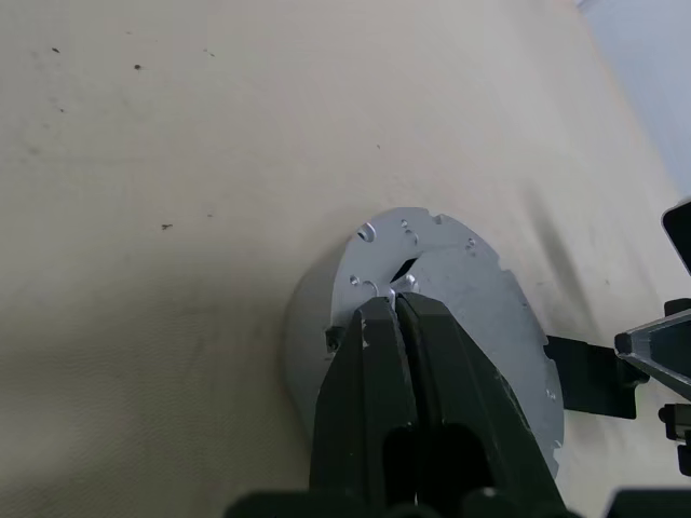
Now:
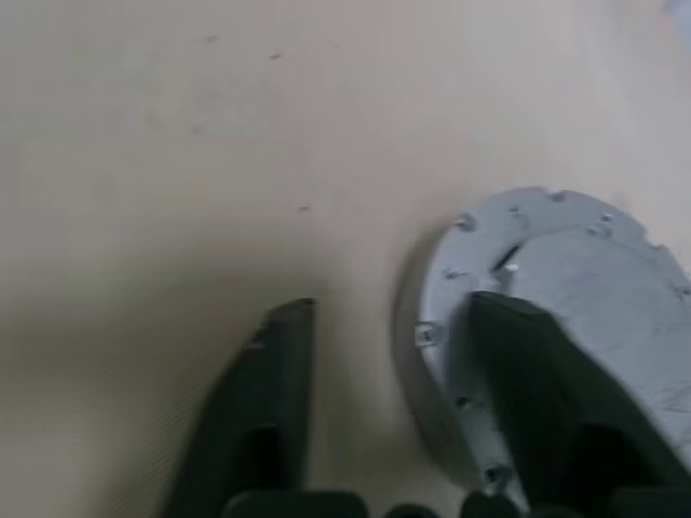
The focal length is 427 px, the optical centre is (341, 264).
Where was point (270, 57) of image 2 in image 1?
[135, 54]
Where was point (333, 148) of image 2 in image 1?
[211, 148]
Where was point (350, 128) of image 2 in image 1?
[232, 126]
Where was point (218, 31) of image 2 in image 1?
[68, 28]
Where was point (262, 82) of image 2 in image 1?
[125, 82]
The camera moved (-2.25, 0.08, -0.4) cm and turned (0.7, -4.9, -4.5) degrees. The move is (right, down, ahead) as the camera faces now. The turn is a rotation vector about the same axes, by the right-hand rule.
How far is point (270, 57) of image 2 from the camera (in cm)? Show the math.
Same point in image 1: (135, 54)
Lens distortion: small
Without the rotation = (135, 54) rotated by (-0.7, 4.9, 4.5) degrees = (195, 54)
Disparity in x = 195 - 270 = -75 px
Pixels from centre = 195 - 341 = -146 px
Depth = (focal length × move right - pixels from centre × move ahead) / disparity = (427 × (-2.25) - (-146) × (-0.4)) / (-75) = (-960.75 - 58.4) / (-75) = -1019.15 / (-75) = 13.6 cm
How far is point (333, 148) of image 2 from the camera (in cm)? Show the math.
Same point in image 1: (211, 148)
Lens distortion: small
Without the rotation = (211, 148) rotated by (-0.7, 4.9, 4.5) degrees = (259, 148)
Disparity in x = 259 - 333 = -74 px
Pixels from centre = 259 - 341 = -82 px
Depth = (focal length × move right - pixels from centre × move ahead) / disparity = (427 × (-2.25) - (-82) × (-0.4)) / (-74) = (-960.75 - 32.8) / (-74) = -993.55 / (-74) = 13.4 cm
